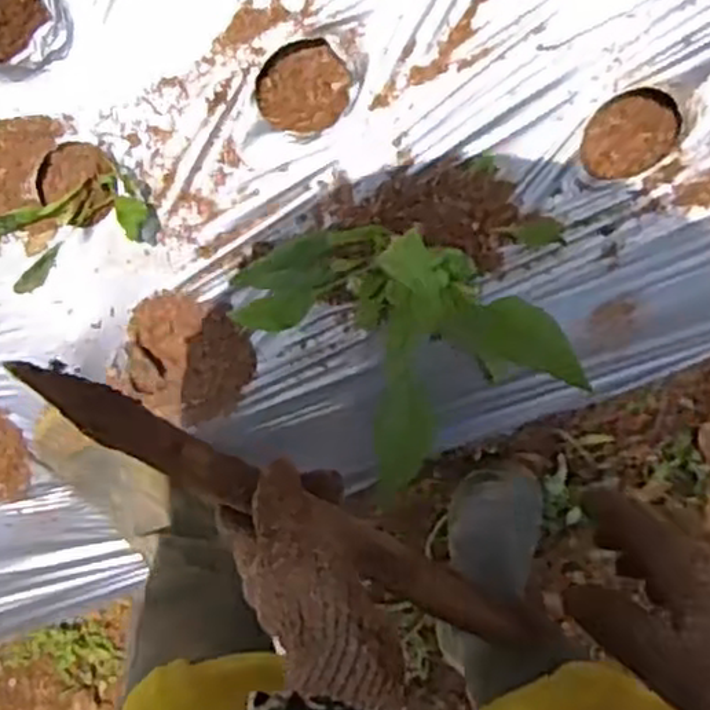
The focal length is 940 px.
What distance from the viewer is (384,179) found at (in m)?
0.793

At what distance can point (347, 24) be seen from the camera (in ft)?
2.522

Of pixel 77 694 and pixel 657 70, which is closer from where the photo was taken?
pixel 657 70

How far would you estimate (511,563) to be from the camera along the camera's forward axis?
107.5 cm

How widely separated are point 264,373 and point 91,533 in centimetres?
26.3

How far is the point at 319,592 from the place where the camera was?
1.455ft

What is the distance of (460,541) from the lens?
3.501 feet

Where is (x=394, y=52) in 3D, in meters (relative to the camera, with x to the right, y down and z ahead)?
(0.028, -0.244, 0.771)

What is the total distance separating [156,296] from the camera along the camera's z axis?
2.691 feet

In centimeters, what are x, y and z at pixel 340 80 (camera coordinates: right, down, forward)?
(-1.5, -23.2, 79.8)

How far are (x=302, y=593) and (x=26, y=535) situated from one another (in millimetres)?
564

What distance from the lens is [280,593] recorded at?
1.484ft

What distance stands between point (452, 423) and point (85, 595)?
0.446 m

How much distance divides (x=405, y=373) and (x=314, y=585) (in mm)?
310

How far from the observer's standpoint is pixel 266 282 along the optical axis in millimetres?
816

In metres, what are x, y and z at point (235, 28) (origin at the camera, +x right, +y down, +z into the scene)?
(-0.099, -0.267, 0.757)

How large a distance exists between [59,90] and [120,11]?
0.085 meters

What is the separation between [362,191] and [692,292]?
0.297 m

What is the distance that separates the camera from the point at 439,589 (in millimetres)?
558
